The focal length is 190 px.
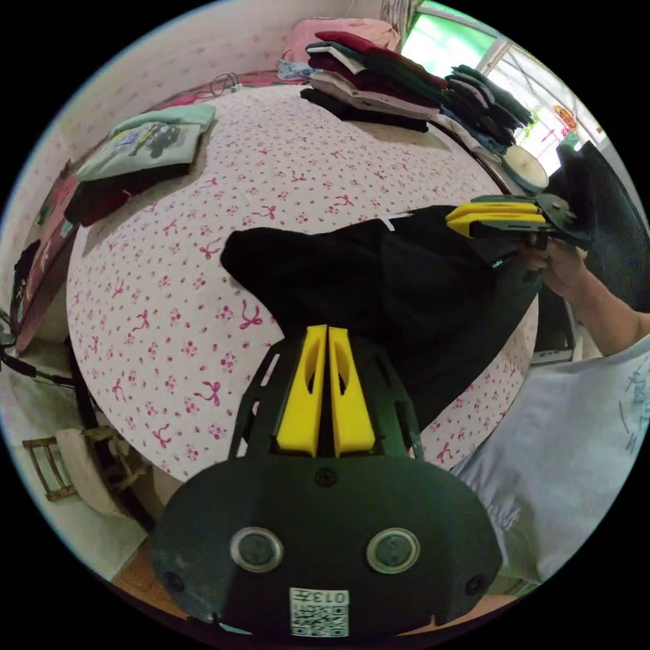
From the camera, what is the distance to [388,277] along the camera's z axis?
0.252 meters

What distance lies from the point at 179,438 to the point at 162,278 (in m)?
0.250

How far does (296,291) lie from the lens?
24.7cm

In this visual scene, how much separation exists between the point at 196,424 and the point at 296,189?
431 mm

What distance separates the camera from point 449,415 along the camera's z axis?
275 mm

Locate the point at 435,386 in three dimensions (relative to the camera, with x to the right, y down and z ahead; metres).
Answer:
(0.165, 0.088, 0.259)

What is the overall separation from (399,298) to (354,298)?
2.46 inches

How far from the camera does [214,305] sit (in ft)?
0.796

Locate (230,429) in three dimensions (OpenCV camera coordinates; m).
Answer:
(-0.132, 0.134, 0.216)

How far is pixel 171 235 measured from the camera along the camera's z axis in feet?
0.809

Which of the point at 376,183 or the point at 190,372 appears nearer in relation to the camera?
the point at 190,372

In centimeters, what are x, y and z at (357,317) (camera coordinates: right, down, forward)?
(3.6, -1.6, 23.8)

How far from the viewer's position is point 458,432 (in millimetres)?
272

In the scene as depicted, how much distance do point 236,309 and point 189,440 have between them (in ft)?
0.669

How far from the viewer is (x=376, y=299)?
24.3cm

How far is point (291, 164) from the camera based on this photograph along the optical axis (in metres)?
0.318

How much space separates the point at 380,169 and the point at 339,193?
0.556 ft

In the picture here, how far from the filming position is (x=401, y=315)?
236mm

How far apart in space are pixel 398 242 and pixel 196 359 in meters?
0.360

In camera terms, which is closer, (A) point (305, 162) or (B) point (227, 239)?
(B) point (227, 239)

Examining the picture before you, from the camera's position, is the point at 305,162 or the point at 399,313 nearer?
the point at 399,313
